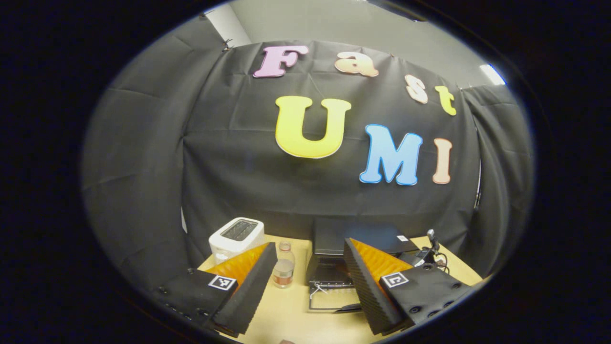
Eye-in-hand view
For the surface at (x=232, y=241) versus the surface at (x=339, y=202), closer to the camera is the surface at (x=232, y=241).
The depth at the surface at (x=198, y=252) is 72.1 cm.
The surface at (x=345, y=84) sits deeper in the scene than the surface at (x=277, y=290), by 27.0 cm.
From the lens, the surface at (x=367, y=157) is about 66.1 cm away.
Relative to the camera, the surface at (x=359, y=90) sits at a depth of 61.9 cm.
